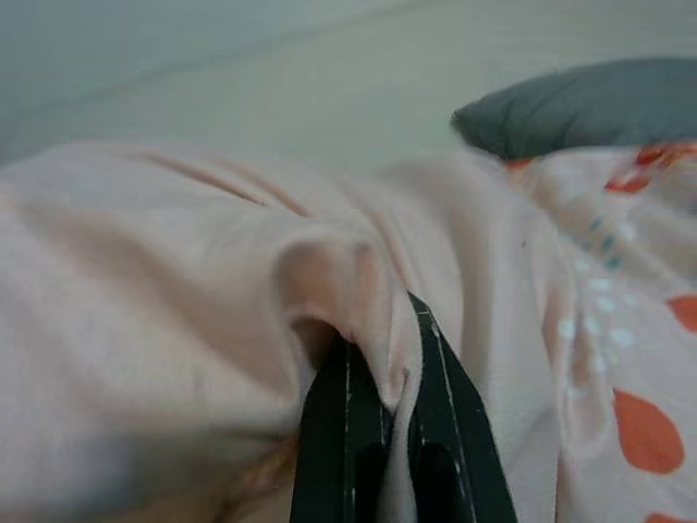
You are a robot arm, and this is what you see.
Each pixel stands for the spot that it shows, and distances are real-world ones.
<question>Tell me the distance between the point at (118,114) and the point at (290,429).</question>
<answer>0.884 m</answer>
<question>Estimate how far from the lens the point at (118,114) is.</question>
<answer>0.804 m</answer>
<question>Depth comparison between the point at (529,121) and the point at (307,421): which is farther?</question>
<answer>the point at (529,121)</answer>
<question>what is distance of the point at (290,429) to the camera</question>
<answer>0.080 m</answer>
